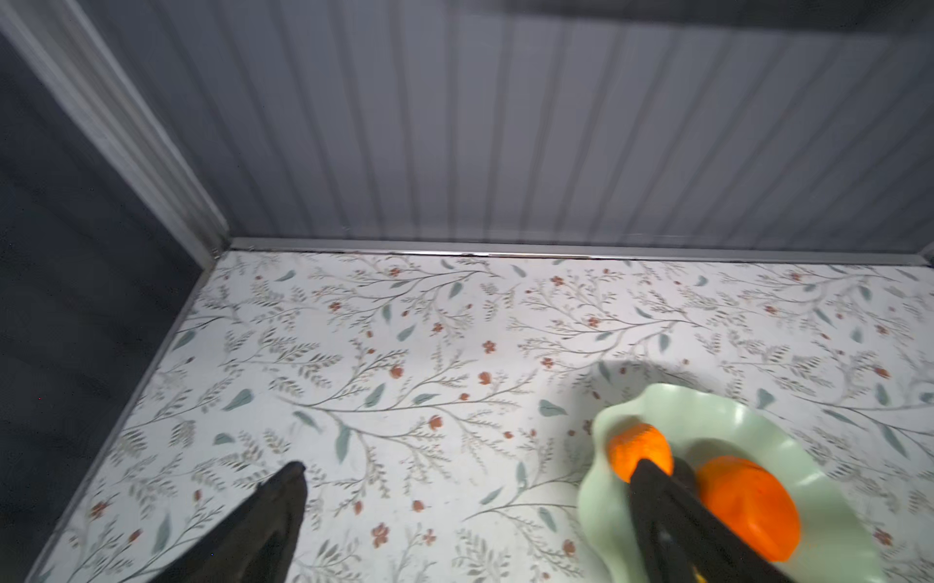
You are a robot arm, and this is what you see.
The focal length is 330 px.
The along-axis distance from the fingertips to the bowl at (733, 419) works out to 17 cm.
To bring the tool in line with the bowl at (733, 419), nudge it right.
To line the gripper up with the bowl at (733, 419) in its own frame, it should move 26 cm right and 16 cm down.
